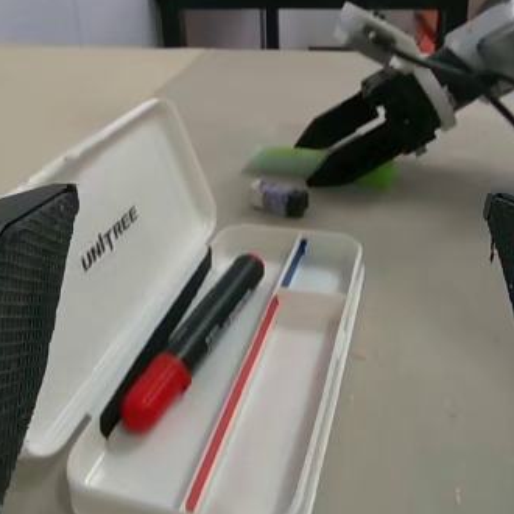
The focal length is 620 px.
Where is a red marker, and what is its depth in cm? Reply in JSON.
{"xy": [173, 366], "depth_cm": 25.9}
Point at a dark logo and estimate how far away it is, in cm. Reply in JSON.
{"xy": [105, 242], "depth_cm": 28.0}
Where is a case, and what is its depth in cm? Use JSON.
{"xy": [226, 471], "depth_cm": 21.9}
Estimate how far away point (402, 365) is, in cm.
26.9
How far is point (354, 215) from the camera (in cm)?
39.8
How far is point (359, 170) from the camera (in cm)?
43.1
